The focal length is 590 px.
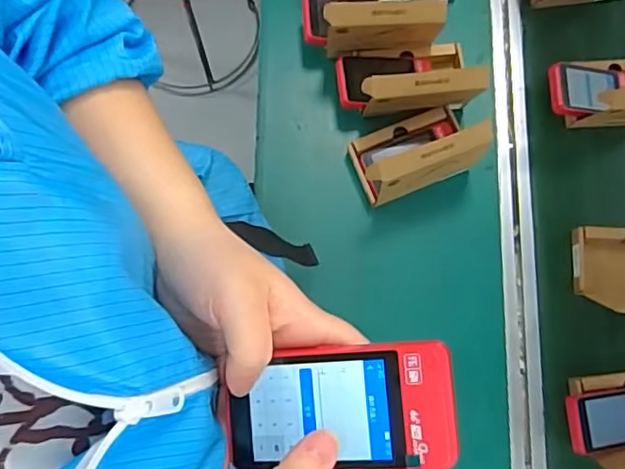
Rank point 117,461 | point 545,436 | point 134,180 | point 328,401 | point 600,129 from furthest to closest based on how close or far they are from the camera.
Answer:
point 600,129 > point 545,436 > point 134,180 > point 328,401 > point 117,461

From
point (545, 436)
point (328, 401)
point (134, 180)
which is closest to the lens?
point (328, 401)

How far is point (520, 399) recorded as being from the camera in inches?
27.00

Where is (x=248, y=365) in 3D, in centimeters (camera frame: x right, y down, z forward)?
(-3.1, 6.4, 29.0)

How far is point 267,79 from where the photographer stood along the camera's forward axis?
74.9 centimetres

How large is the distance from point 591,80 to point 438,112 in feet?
0.649

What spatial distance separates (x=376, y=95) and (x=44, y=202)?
42.5cm

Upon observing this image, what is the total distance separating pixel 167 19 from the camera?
148.5 centimetres

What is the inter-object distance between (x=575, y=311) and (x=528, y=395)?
0.121m

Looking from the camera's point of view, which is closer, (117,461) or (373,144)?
(117,461)

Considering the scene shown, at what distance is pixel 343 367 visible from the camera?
300mm

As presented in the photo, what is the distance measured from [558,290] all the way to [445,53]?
32.8 centimetres

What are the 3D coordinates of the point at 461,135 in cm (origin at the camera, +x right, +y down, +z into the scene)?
(15.6, -10.4, 60.6)

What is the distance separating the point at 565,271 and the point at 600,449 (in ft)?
0.687

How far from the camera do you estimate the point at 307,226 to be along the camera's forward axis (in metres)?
0.701

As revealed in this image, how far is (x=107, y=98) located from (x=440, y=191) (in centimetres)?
45.5

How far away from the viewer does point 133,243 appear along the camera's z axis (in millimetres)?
296

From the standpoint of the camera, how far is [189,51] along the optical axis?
1.495 metres

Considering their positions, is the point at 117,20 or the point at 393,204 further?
the point at 393,204

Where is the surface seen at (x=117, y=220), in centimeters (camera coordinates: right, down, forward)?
(-9.5, -0.7, 29.4)

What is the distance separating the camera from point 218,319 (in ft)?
0.966

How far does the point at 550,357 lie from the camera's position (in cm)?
69.3

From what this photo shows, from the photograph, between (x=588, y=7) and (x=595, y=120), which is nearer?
(x=595, y=120)
